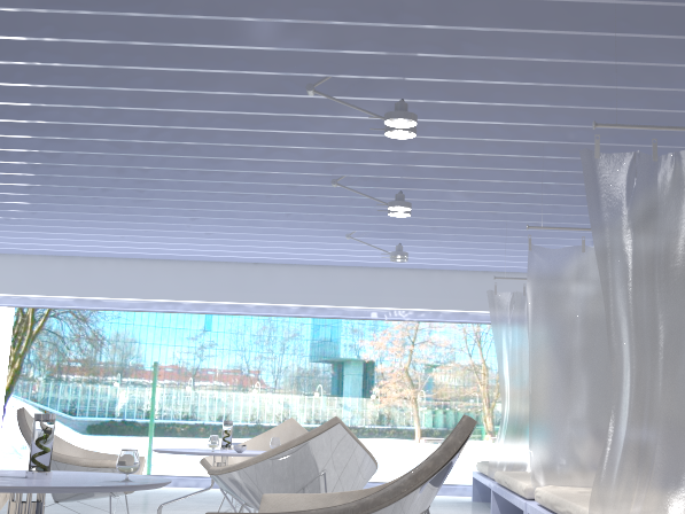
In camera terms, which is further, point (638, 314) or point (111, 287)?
point (111, 287)

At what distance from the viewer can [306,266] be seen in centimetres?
1143

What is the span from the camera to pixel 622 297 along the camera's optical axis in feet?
13.1

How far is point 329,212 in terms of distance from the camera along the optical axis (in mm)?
8624

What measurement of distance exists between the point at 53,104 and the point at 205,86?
1.00m

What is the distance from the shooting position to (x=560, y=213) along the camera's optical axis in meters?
8.16

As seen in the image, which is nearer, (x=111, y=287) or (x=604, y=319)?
(x=604, y=319)

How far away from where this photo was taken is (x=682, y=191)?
406 cm

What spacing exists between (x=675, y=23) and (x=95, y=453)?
4.60 m

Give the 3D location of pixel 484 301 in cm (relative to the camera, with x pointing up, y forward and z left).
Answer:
(-49, 1126, -158)

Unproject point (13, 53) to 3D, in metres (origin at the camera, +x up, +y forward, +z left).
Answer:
(1.03, 5.26, 1.66)

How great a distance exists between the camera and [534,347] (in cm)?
617

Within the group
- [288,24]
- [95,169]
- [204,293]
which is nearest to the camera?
[288,24]

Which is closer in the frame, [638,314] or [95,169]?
[638,314]

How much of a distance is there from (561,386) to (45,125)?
3654mm

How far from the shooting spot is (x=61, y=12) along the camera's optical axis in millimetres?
4558

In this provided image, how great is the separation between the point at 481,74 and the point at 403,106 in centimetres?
43

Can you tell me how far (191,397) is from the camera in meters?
13.0

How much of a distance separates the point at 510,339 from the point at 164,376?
6017mm

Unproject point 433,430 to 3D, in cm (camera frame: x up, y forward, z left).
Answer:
(-218, 1281, -114)

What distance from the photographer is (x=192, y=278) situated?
1148 centimetres

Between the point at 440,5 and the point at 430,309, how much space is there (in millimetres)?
7053

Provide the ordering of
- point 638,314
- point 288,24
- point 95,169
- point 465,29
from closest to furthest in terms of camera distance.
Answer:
point 638,314 → point 465,29 → point 288,24 → point 95,169
